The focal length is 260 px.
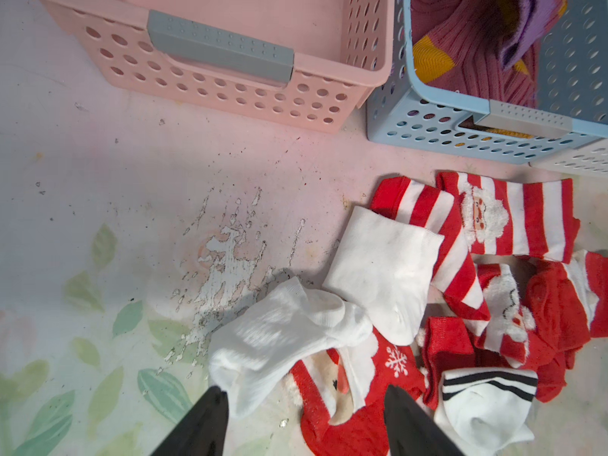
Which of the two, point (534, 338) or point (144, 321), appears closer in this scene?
point (144, 321)

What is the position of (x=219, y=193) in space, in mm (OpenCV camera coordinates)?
(-72, -26, 219)

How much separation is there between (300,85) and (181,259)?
15.1 cm

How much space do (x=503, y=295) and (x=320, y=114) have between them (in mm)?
226

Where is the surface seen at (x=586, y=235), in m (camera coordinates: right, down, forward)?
(0.343, 0.008, 0.306)

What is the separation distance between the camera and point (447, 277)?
234mm

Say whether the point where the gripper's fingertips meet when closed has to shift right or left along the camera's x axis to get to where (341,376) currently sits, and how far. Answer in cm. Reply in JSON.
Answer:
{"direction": "right", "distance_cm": 2.8}

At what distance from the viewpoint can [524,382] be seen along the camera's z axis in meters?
0.206

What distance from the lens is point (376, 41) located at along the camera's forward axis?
193 mm

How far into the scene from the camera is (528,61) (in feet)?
0.855

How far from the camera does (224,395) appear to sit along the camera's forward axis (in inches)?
3.39

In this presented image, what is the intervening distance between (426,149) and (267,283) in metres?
0.202

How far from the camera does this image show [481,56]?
0.240 metres

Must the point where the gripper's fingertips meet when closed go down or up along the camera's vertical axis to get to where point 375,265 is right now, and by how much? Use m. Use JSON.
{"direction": "up", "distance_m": 0.025}

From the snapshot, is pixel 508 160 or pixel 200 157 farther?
pixel 508 160

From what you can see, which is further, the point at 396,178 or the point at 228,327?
the point at 396,178

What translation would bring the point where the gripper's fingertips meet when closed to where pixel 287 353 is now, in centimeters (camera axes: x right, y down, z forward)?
(-1.2, 2.4, 7.8)

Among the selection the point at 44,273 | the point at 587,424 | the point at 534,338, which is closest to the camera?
the point at 44,273

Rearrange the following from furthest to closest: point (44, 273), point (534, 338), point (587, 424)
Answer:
point (587, 424) → point (534, 338) → point (44, 273)

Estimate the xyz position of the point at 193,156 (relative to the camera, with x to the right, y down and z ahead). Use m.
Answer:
(-0.093, -0.056, 0.220)

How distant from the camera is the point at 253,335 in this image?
179mm

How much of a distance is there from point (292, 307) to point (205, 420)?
0.126 meters

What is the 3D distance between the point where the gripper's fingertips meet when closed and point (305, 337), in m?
0.084

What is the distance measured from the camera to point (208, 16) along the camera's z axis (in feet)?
0.794

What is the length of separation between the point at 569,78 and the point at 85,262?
18.08 inches

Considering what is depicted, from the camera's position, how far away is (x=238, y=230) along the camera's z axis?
21.7cm

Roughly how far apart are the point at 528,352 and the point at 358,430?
173mm
